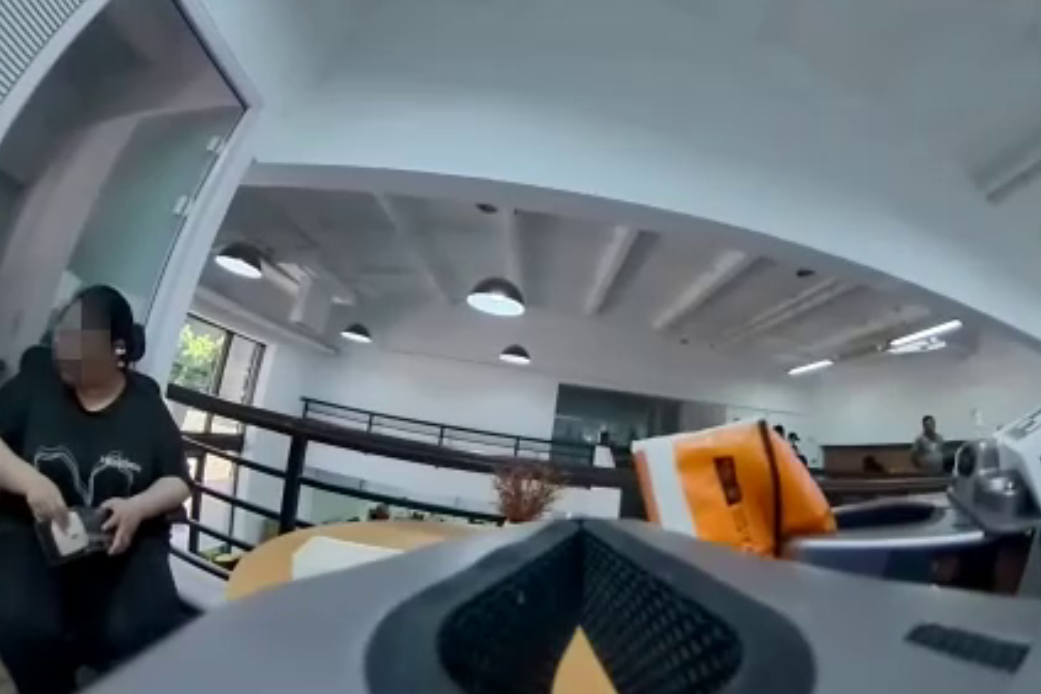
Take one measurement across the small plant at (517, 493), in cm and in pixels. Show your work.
True size ≈ 16.7 cm
Endpoints: (495, 493), (559, 493)
Size in pixels = 559 - 495 = 64 px
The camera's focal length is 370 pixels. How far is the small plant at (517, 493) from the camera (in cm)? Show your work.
Depth = focal length · true size / size in pixels = 370 · 16.7 / 64 = 96.5 cm
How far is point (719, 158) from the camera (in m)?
1.483
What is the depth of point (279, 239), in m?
3.565
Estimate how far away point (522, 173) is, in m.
1.364
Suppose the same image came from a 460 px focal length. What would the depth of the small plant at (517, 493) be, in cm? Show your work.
Depth = focal length · true size / size in pixels = 460 · 16.7 / 64 = 120.0 cm
